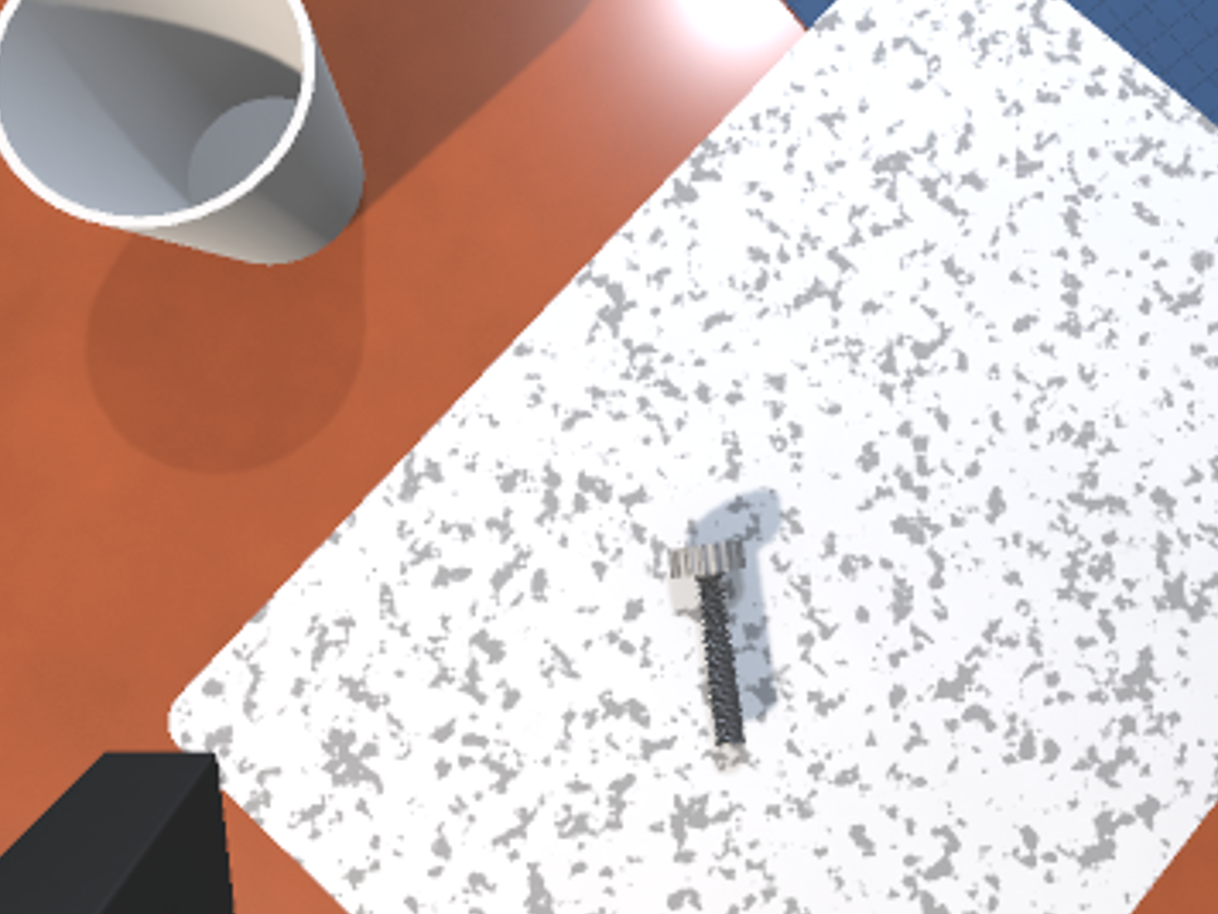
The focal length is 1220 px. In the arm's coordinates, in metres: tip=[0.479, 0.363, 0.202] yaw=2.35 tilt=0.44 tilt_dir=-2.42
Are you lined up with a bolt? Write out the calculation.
Bolt: pixel (716, 628)
Spot straight below the gripper: (714, 641)
Error right in the picture ~ 0.001 m
Error up in the picture ~ 0.004 m
Picture right, in the arm's axes = (cos(yaw), sin(yaw)) = (cos(2.35), sin(2.35)) = (-0.703, 0.711)
Picture up, in the arm's axes = (-sin(yaw), cos(yaw)) = (-0.711, -0.703)
Move = error right * picture right + error up * picture up = 0.001 * (-0.703, 0.711) + 0.004 * (-0.711, -0.703) = (-0.004, -0.002) m
Goal = tip + move = (0.479, 0.363) + (-0.004, -0.002) = (0.475, 0.361) m
Length of the move = sqrt((-0.004)**2 + (-0.002)**2) = 0.004 m
Lined up (within 0.02 m)? 0.004 < 0.02, so yes
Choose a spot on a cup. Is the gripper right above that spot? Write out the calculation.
Cup: pixel (172, 94)
Spot straight below the gripper: (714, 641)
Error right in the picture ~ -0.178 m
Error up in the picture ~ 0.169 m
Picture right, in the arm's axes = (cos(yaw), sin(yaw)) = (cos(2.35), sin(2.35)) = (-0.703, 0.711)
Picture up, in the arm's axes = (-sin(yaw), cos(yaw)) = (-0.711, -0.703)
Move = error right * picture right + error up * picture up = -0.178 * (-0.703, 0.711) + 0.169 * (-0.711, -0.703) = (0.005, -0.245) m
Goal = tip + move = (0.479, 0.363) + (0.005, -0.245) = (0.484, 0.118) m
Length of the move = sqrt(0.005**2 + (-0.245)**2) = 0.245 m
Lined up (within 0.02 m)? 0.245 >= 0.02, so no
